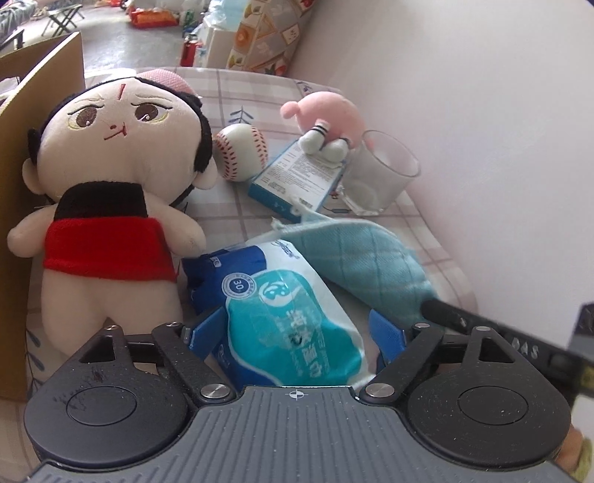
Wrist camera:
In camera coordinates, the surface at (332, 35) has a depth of 0.60 m.
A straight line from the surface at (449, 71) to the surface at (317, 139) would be 0.33 m long.
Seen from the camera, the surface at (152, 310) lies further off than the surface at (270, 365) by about 0.03 m.
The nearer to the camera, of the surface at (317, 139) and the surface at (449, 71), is the surface at (317, 139).
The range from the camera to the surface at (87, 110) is 0.13 m.
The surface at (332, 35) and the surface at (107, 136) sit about 0.72 m from each other.
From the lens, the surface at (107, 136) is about 0.13 m away.
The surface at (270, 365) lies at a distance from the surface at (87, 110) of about 0.19 m.
